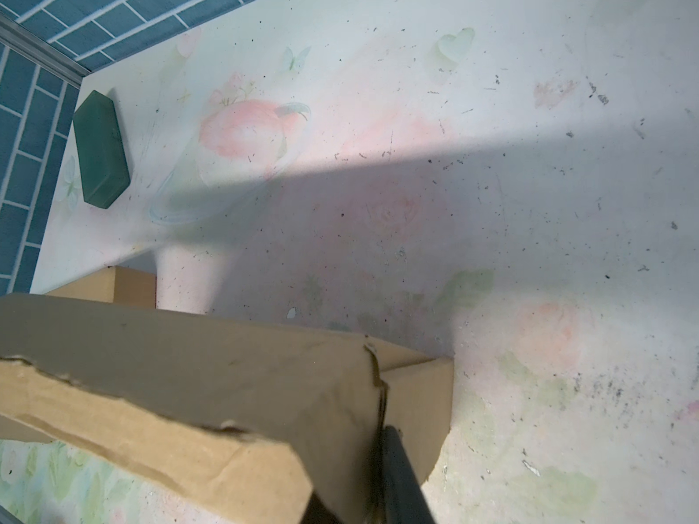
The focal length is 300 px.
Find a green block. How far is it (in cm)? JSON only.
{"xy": [104, 170], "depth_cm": 44.6}
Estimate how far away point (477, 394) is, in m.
0.226
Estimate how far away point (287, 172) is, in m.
0.341
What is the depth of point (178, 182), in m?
0.417
